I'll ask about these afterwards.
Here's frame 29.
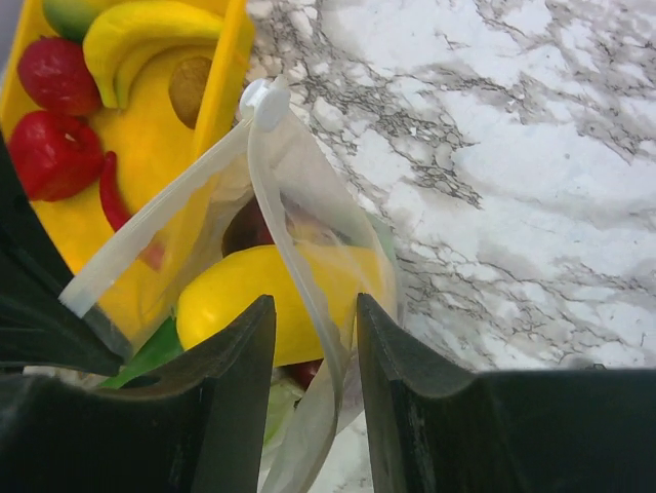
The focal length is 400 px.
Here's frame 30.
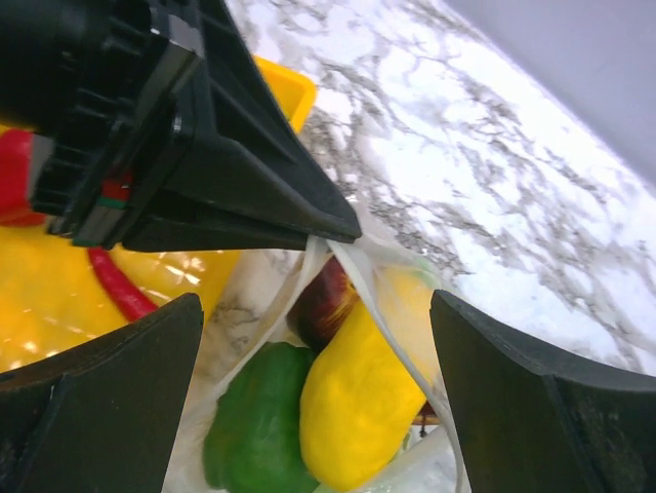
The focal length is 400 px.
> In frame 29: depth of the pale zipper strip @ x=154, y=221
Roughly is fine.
~6 inches
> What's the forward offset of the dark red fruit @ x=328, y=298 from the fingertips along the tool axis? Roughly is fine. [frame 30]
~2 inches
